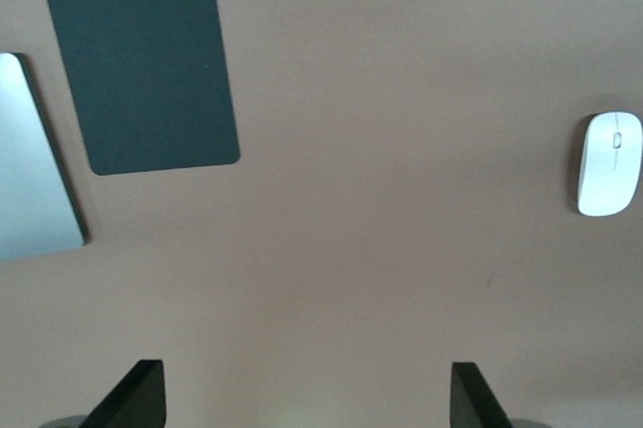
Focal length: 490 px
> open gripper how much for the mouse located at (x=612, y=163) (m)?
~0.063 m
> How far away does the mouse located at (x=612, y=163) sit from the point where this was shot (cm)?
~49.6 cm
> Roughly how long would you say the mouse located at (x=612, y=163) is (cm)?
~11.1 cm
